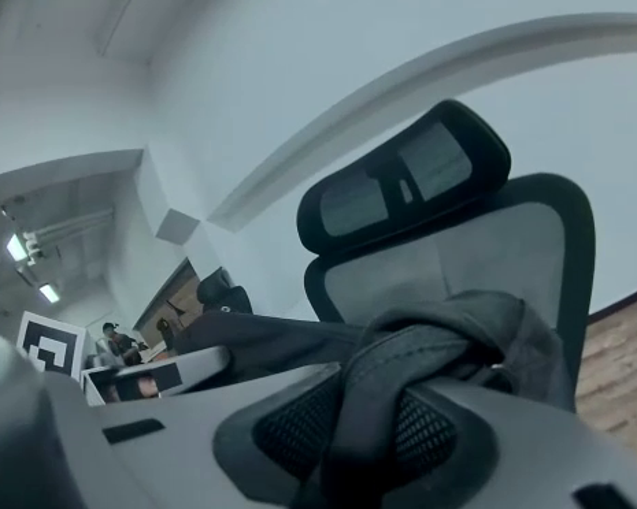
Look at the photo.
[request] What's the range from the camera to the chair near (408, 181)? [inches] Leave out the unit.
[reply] 11.3
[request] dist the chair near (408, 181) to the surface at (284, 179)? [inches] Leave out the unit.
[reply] 35.4
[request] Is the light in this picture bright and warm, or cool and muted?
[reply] Cool and muted
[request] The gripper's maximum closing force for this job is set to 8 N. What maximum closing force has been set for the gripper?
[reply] 8 N
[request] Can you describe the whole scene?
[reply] The view is tilted and distorted, looking past a pale surface with black mesh panels and a dark knotted-looking strap or cloth. A mesh-backed office chair with a headrest stands behind it against a white wall with a curved arch. At the left, a black-and-white square marker, ceiling lights and a person in the distance can be seen.
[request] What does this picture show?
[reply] A tilted wide-angle view of a white-walled room, with a dark mesh office chair behind a dark strap or piece of fabric lying over a pale device.
